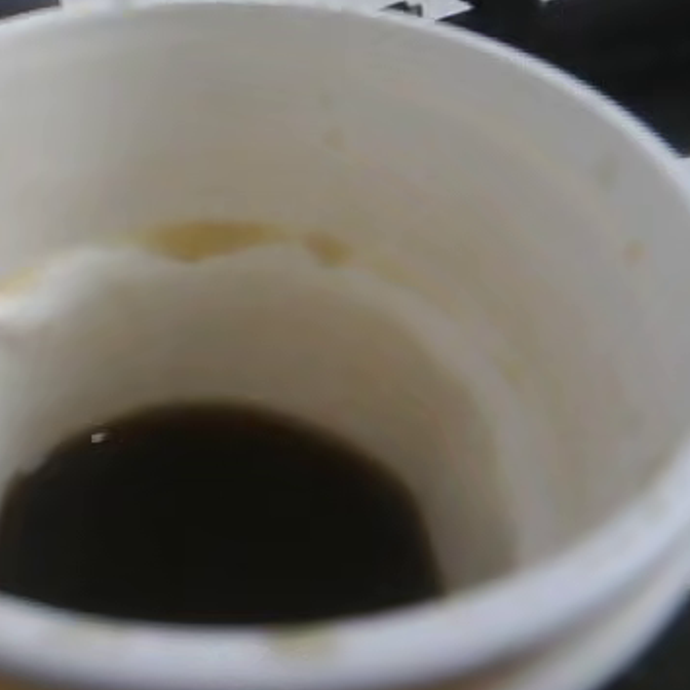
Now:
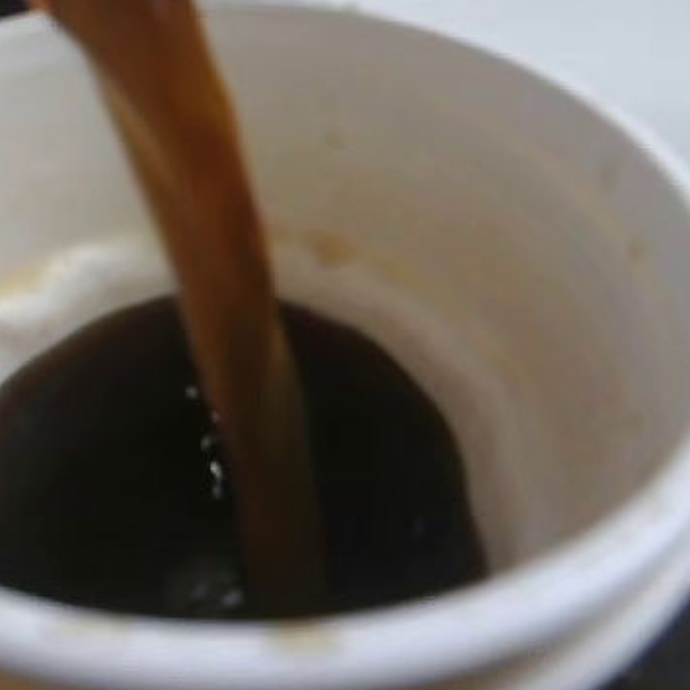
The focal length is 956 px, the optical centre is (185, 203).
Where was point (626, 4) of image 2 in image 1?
out of view
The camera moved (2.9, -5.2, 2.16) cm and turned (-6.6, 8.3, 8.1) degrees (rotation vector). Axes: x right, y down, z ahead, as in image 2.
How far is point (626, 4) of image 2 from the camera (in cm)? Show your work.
In image 1: out of view, so can't triangulate
Depth by eye ≈ 49.6 cm
